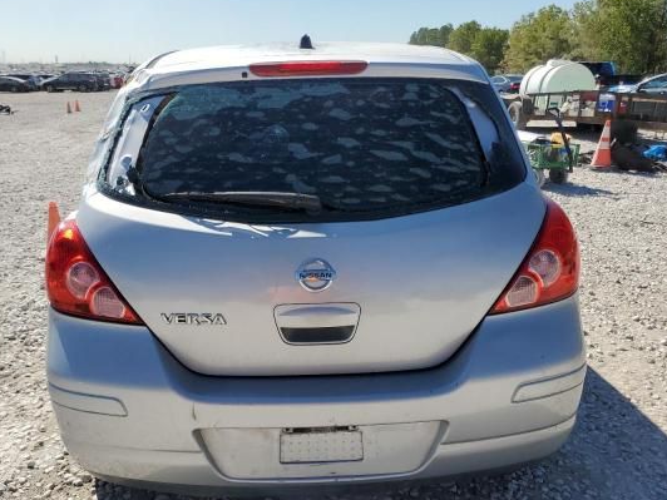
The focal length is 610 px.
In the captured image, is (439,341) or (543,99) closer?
(439,341)

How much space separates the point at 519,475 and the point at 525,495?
12 centimetres

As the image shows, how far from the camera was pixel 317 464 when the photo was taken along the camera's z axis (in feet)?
6.32

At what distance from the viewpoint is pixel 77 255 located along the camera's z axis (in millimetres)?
1950

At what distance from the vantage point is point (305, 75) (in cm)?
207

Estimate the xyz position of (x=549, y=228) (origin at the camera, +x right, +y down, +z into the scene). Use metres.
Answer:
(0.72, -0.07, 2.07)

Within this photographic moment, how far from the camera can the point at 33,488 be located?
251 centimetres

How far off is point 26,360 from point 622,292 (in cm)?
433

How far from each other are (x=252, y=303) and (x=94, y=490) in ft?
4.24

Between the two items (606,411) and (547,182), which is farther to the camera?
(547,182)

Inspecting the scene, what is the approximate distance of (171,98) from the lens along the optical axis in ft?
7.13

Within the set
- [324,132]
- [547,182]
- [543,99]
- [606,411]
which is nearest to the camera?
[324,132]

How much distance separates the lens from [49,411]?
3088 millimetres

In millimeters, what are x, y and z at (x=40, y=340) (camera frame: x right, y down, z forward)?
(-1912, 589, 3921)

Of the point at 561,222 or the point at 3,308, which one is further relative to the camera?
the point at 3,308

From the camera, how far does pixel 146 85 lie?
2138mm

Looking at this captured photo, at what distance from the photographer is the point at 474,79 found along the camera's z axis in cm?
220

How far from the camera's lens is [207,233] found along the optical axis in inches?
72.8

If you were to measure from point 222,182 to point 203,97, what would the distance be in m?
0.37

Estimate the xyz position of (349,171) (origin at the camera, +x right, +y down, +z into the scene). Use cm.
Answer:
(5, -27, 210)

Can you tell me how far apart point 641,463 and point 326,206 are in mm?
1934

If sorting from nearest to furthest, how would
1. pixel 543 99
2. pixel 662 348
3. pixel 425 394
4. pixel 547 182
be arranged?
pixel 425 394 < pixel 662 348 < pixel 547 182 < pixel 543 99

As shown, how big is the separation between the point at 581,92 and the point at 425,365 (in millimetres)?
13848
